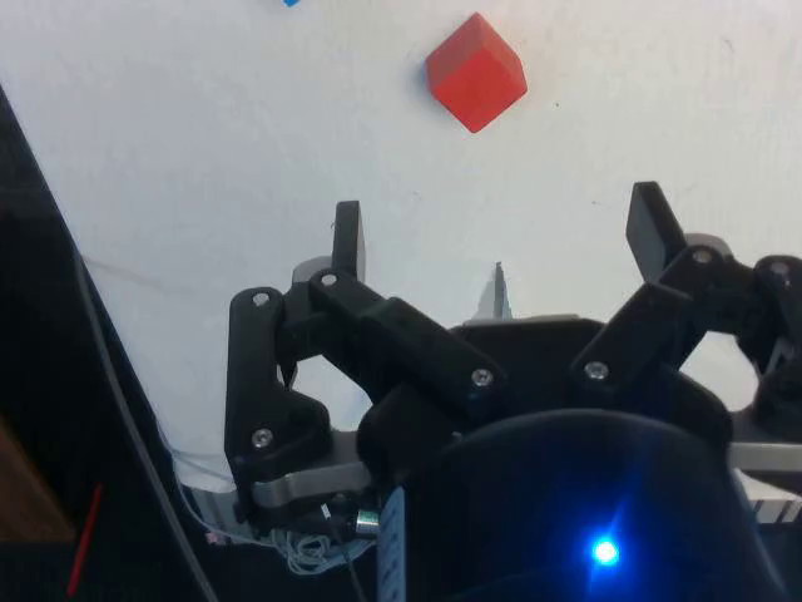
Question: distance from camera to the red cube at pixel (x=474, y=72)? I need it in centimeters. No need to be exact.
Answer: 51

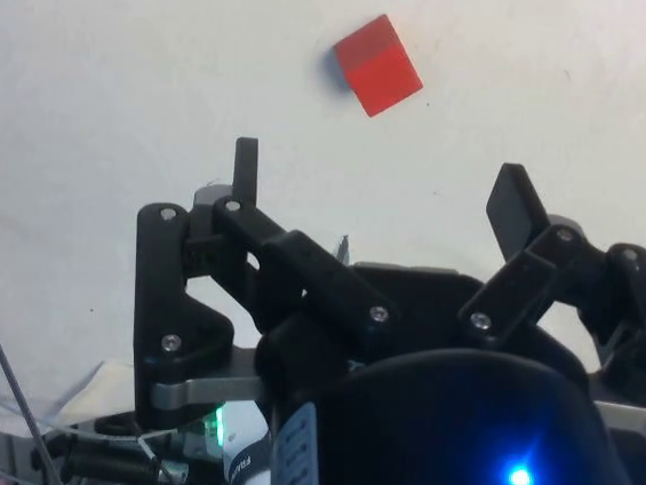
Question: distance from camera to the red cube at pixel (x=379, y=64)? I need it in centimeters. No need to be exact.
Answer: 54

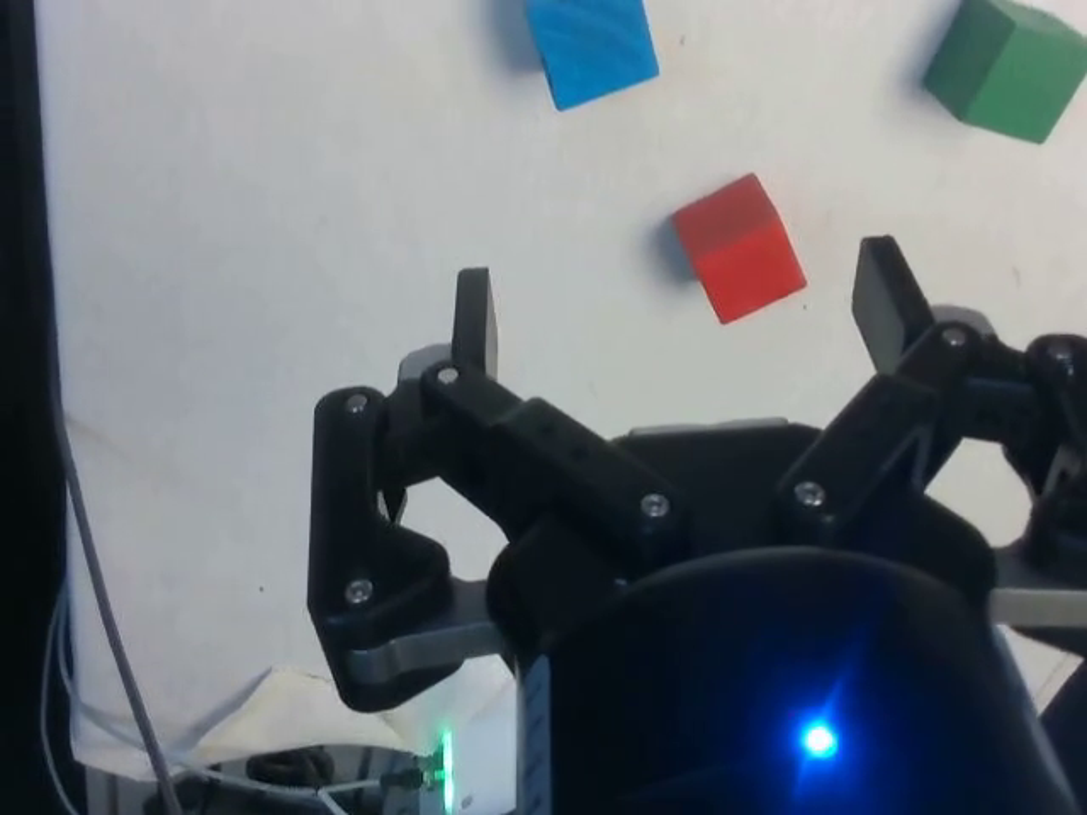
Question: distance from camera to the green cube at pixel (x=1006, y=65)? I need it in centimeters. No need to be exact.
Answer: 48

